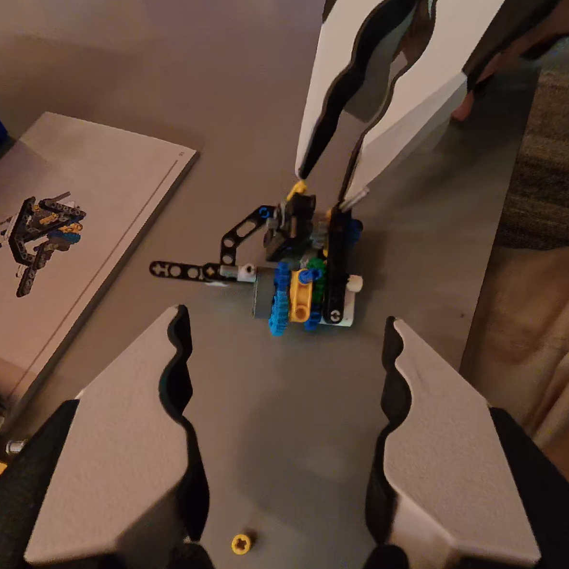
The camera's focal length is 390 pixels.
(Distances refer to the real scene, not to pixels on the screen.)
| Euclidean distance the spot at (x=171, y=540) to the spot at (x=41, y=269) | 21.2 cm |
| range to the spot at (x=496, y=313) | 24.0 cm |
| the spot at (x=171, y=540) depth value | 6.3 cm |
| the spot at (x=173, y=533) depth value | 6.3 cm |
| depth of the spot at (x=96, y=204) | 25.6 cm |
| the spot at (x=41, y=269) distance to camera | 23.1 cm |
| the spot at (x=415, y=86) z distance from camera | 17.3 cm |
